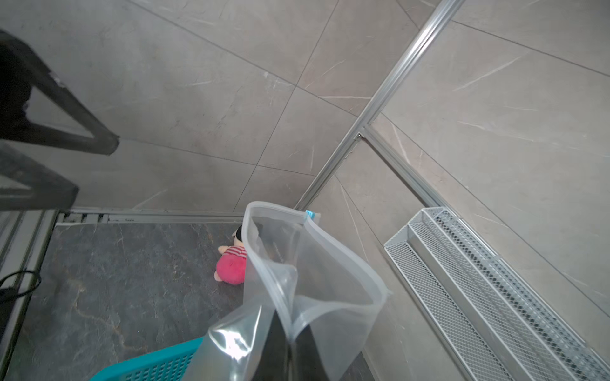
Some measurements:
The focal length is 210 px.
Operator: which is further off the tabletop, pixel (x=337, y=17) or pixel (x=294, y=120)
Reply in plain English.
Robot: It's pixel (x=337, y=17).
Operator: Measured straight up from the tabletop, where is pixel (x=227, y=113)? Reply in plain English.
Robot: Its height is 30.6 cm.
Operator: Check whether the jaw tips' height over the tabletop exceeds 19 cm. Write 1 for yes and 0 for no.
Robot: 1.
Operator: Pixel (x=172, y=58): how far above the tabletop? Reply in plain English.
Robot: It's 37.3 cm up.
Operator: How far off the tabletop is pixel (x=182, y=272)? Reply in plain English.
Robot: Its height is 0.0 cm.
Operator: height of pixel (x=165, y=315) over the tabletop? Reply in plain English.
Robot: Its height is 0.0 cm.
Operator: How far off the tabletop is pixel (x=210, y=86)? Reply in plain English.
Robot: It's 34.9 cm up.
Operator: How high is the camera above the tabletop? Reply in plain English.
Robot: The camera is at 53.9 cm.
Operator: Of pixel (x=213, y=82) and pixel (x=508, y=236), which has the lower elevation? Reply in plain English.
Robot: It's pixel (x=213, y=82).
